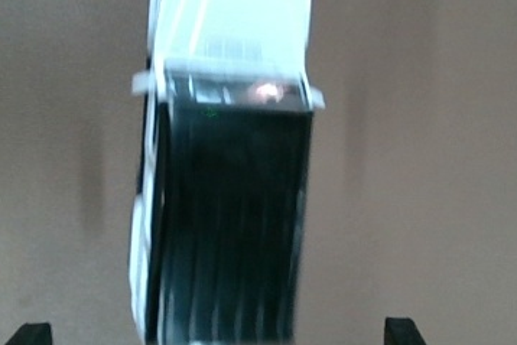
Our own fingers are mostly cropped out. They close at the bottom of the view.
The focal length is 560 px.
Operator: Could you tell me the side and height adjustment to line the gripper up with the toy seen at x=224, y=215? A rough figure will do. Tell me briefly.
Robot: 2 mm right and 41 mm up.
